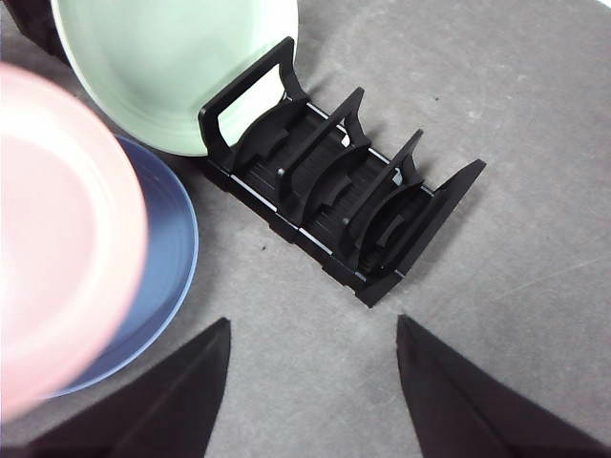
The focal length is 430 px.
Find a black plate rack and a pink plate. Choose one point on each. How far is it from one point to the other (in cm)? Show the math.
Black plate rack: at (357, 209), depth ≈ 28.8 cm
Pink plate: at (73, 247), depth ≈ 27.6 cm
Gap across the image ≈ 18.4 cm
Depth gap = 28.8 - 27.6 = 1.2 cm
Straight-line distance = √(gap across the image² + depth gap²) = √(18.4² + 1.2²) = 18.4 cm
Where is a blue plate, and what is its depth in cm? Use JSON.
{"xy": [173, 223], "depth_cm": 32.6}
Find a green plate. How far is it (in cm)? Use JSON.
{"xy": [151, 59], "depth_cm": 31.6}
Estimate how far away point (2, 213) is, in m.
0.275
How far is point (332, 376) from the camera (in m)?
0.318
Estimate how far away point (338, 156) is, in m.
0.352
